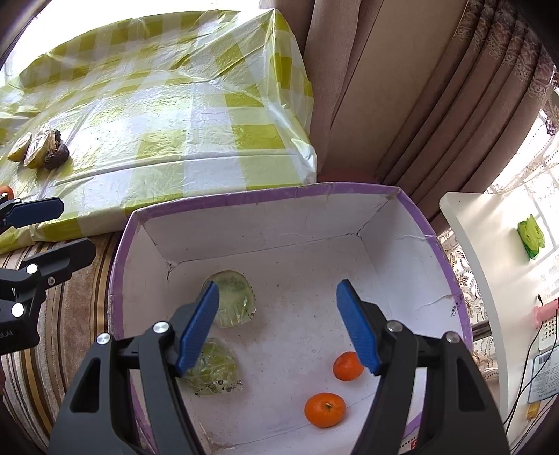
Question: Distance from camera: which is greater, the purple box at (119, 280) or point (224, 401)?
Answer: Point (224, 401) is deeper.

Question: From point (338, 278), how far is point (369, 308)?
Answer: It comes to 20.6cm.

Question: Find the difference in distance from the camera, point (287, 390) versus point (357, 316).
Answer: About 11.2cm.

